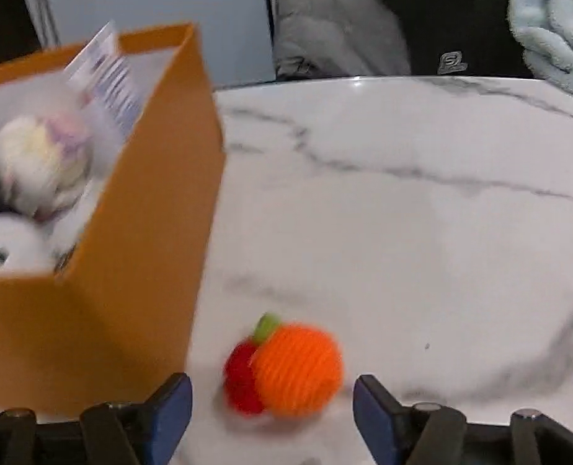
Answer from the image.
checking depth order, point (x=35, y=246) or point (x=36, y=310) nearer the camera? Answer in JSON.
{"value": "point (x=36, y=310)"}
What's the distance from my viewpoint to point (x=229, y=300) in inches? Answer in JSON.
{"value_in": 10.3}
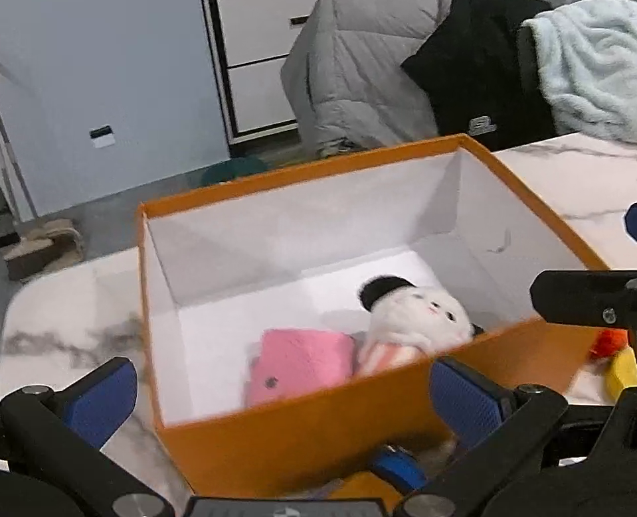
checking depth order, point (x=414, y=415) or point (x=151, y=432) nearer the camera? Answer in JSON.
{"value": "point (x=414, y=415)"}
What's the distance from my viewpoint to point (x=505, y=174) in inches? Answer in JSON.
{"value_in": 15.4}
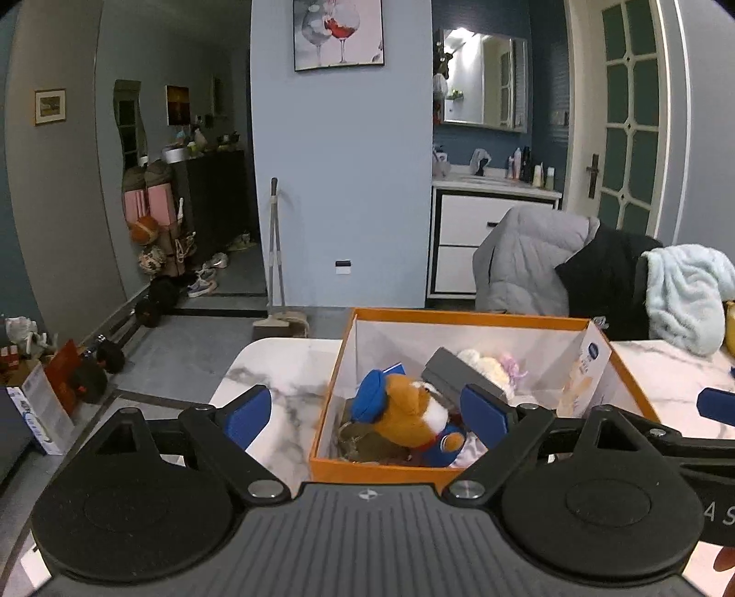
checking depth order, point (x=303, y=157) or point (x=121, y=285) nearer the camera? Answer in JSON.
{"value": "point (x=303, y=157)"}
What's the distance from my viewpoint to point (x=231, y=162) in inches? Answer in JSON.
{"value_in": 119.0}
